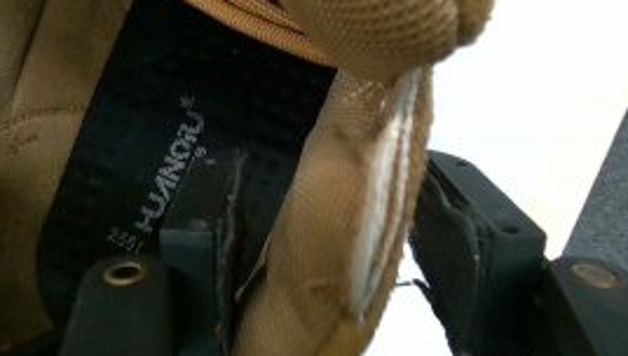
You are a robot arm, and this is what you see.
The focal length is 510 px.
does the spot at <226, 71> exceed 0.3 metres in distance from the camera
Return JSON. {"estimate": false}
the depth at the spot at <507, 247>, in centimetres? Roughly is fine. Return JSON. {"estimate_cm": 7}
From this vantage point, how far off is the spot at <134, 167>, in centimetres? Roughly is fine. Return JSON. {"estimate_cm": 16}
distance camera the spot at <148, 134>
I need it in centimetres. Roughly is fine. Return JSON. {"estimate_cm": 16}
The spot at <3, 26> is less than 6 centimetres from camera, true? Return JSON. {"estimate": false}
